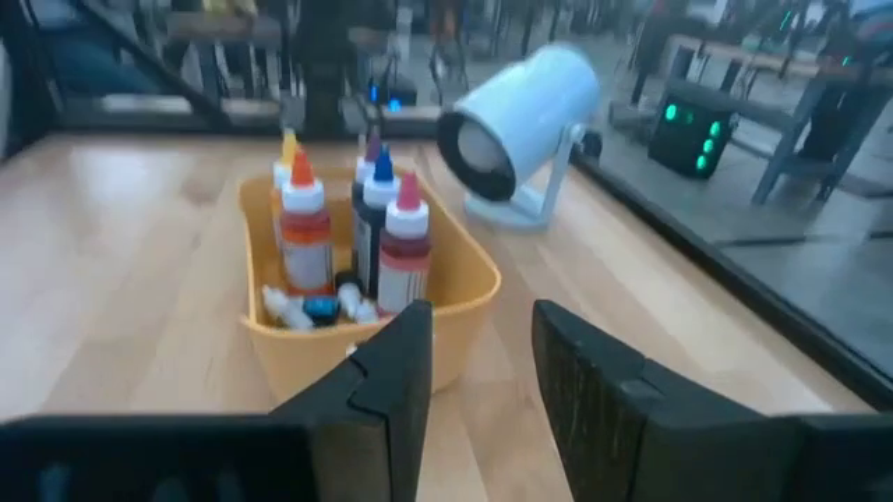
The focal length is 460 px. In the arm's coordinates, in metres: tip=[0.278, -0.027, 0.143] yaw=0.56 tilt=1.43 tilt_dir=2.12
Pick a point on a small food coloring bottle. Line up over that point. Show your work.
Small food coloring bottle: pixel (304, 222)
Going straight down, the gripper lands: below the picture
Offset right in the picture ≈ -0.100 m
Offset up in the picture ≈ 0.193 m
Picture right, in the arm's axes = (cos(yaw), sin(yaw)) = (cos(0.56), sin(0.56)) = (0.847, 0.531)
Picture up, in the arm's axes = (-sin(yaw), cos(yaw)) = (-0.531, 0.847)
Move = offset right · picture right + offset up · picture up = -0.100 · (0.847, 0.531) + 0.193 · (-0.531, 0.847) = (-0.187, 0.110) m
Target = tip + move = (0.278, -0.027) + (-0.187, 0.110) = (0.091, 0.083) m
Distance to move = √((-0.187)² + 0.110²) = 0.217 m
Lined up already (within 0.02 m)? 0.217 ≥ 0.02, so no
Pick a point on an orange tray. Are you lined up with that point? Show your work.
Orange tray: pixel (299, 354)
Going straight down, the gripper lands: below the picture
Offset right in the picture ≈ -0.075 m
Offset up in the picture ≈ 0.086 m
Picture right, in the arm's axes = (cos(yaw), sin(yaw)) = (cos(0.56), sin(0.56)) = (0.847, 0.531)
Picture up, in the arm's axes = (-sin(yaw), cos(yaw)) = (-0.531, 0.847)
Move = offset right · picture right + offset up · picture up = -0.075 · (0.847, 0.531) + 0.086 · (-0.531, 0.847) = (-0.109, 0.033) m
Target = tip + move = (0.278, -0.027) + (-0.109, 0.033) = (0.169, 0.006) m
Distance to move = √((-0.109)² + 0.033²) = 0.114 m
Lined up (within 0.02 m)? 0.114 ≥ 0.02, so no
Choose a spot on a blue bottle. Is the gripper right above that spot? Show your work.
Blue bottle: pixel (383, 183)
Going straight down, the gripper lands: below the picture
Offset right in the picture ≈ -0.051 m
Offset up in the picture ≈ 0.221 m
Picture right, in the arm's axes = (cos(yaw), sin(yaw)) = (cos(0.56), sin(0.56)) = (0.847, 0.531)
Picture up, in the arm's axes = (-sin(yaw), cos(yaw)) = (-0.531, 0.847)
Move = offset right · picture right + offset up · picture up = -0.051 · (0.847, 0.531) + 0.221 · (-0.531, 0.847) = (-0.161, 0.160) m
Target = tip + move = (0.278, -0.027) + (-0.161, 0.160) = (0.117, 0.133) m
Distance to move = √((-0.161)² + 0.160²) = 0.227 m
Lined up (within 0.02 m)? 0.227 ≥ 0.02, so no
